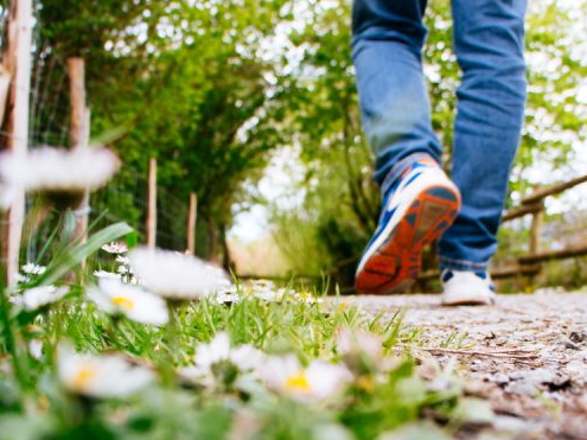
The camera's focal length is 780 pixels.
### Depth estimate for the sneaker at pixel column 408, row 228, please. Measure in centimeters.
~144.9 centimeters.

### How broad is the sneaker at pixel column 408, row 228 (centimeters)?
~11.2 centimeters.

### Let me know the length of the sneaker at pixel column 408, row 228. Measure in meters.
~0.270 meters.

